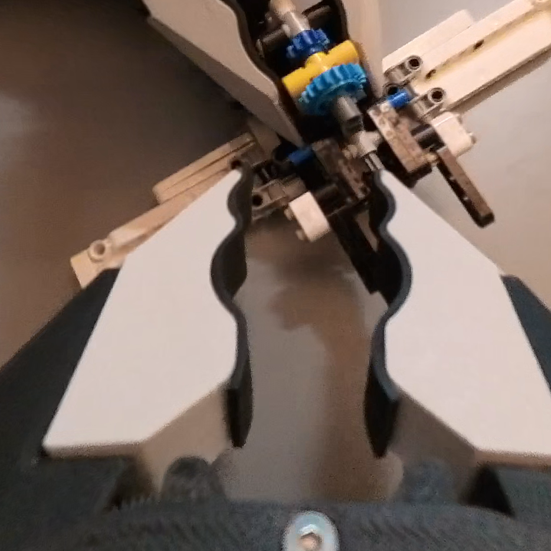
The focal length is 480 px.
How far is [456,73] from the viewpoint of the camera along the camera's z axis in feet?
0.598

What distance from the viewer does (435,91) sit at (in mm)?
168

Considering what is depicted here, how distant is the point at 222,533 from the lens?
0.182 ft

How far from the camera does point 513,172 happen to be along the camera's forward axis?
0.176m

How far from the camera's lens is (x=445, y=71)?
18.3 cm
